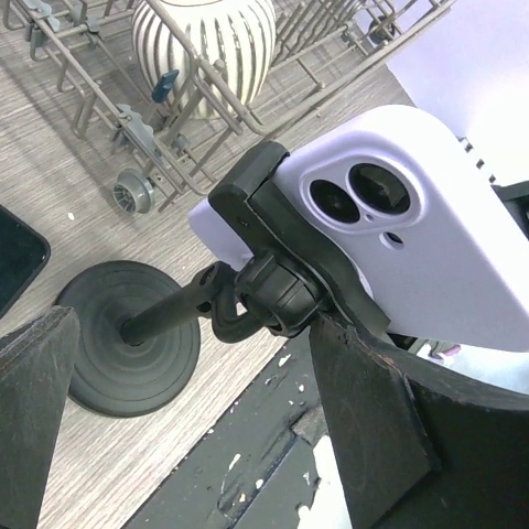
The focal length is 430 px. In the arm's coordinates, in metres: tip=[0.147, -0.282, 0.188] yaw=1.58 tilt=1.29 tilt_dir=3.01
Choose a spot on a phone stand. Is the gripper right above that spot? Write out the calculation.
Phone stand: pixel (130, 341)
Where the gripper would land: (85, 377)
Error right in the image: about 0.026 m
Error up in the image: about 0.025 m
Image right, in the arm's axes = (cos(yaw), sin(yaw)) = (cos(1.58), sin(1.58)) = (-0.009, 1.000)
Image up, in the arm's axes = (-sin(yaw), cos(yaw)) = (-1.000, -0.009)
Move = error right * image right + error up * image up = 0.026 * (-0.009, 1.000) + 0.025 * (-1.000, -0.009) = (-0.025, 0.026) m
Target = tip + move = (0.147, -0.282) + (-0.025, 0.026) = (0.122, -0.256) m
Length of the move = sqrt((-0.025)^2 + 0.026^2) = 0.036 m
Lined up (within 0.02 m)? 0.036 >= 0.02, so no
